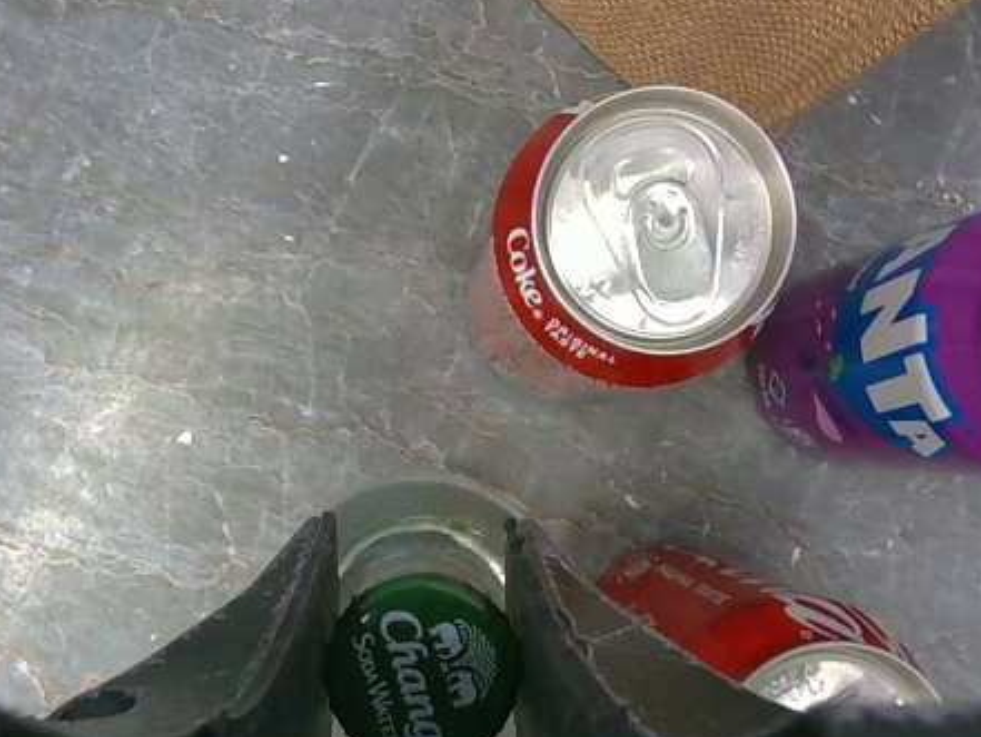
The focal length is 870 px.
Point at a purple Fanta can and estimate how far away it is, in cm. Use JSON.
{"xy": [959, 348], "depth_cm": 18.4}
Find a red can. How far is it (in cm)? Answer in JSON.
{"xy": [759, 622], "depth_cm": 18.7}
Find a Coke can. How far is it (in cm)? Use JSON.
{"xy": [648, 248], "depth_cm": 17.3}
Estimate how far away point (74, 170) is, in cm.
28.0
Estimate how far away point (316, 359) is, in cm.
28.5
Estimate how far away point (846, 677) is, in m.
0.177
